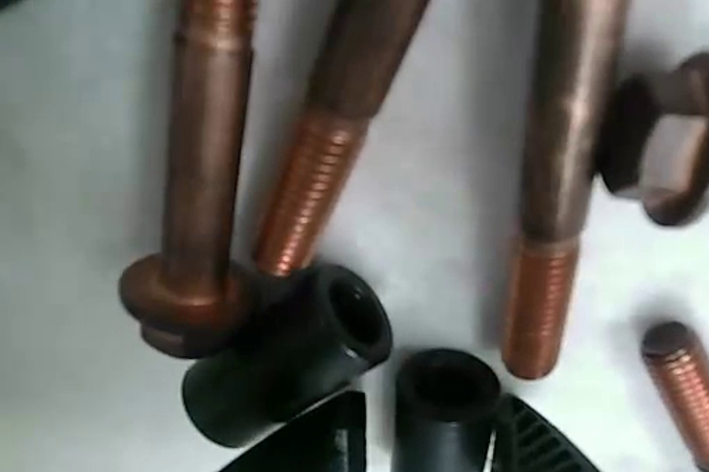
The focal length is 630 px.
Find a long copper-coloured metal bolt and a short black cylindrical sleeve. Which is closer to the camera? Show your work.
Long copper-coloured metal bolt: at (205, 146), depth ~ 8.0 cm
Short black cylindrical sleeve: at (445, 437), depth ~ 11.0 cm
Compare the depths: 8.0 < 11.0
Closer to the camera: long copper-coloured metal bolt
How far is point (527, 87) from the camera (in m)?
0.08
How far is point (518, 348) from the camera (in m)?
0.10
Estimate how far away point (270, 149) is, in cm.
9.1
